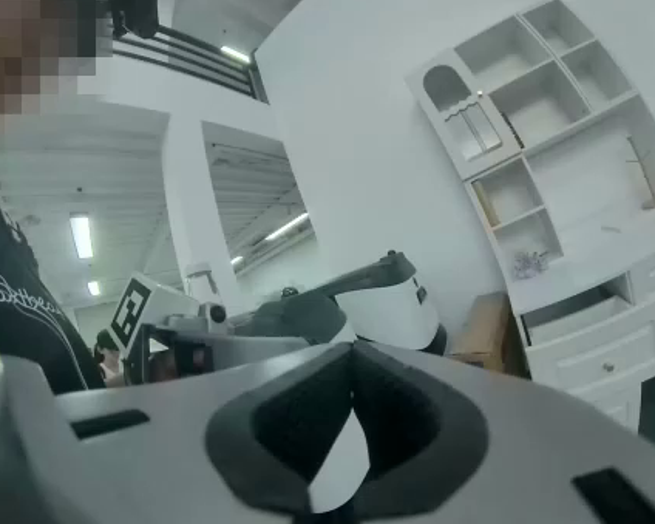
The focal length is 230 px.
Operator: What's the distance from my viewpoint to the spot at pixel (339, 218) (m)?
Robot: 1.70
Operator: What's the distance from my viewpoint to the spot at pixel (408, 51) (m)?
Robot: 1.08
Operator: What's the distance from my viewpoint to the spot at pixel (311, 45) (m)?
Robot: 1.52
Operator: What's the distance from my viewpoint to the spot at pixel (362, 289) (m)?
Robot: 0.94
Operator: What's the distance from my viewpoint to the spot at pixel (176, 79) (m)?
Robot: 1.23
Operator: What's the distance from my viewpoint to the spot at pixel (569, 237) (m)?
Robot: 0.82
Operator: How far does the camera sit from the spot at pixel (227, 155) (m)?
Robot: 2.22
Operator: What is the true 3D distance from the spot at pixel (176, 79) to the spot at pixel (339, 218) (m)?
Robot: 1.59
